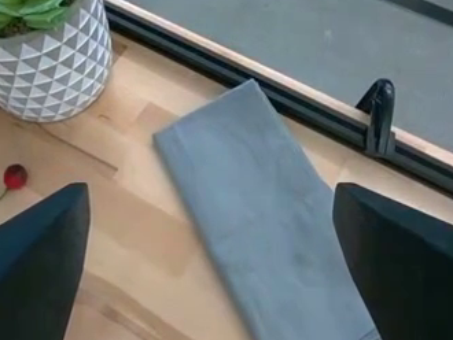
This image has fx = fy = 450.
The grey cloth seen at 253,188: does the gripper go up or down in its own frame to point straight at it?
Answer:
Shift down.
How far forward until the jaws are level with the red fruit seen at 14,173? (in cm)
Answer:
The red fruit seen at 14,173: 25.7 cm.
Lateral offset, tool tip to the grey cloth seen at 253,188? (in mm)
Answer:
Probably 51 mm to the right.
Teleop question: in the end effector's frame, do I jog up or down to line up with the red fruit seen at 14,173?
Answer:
It's down.
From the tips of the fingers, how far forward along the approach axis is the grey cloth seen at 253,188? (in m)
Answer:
0.254 m forward.
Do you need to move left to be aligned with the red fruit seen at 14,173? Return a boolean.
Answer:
true
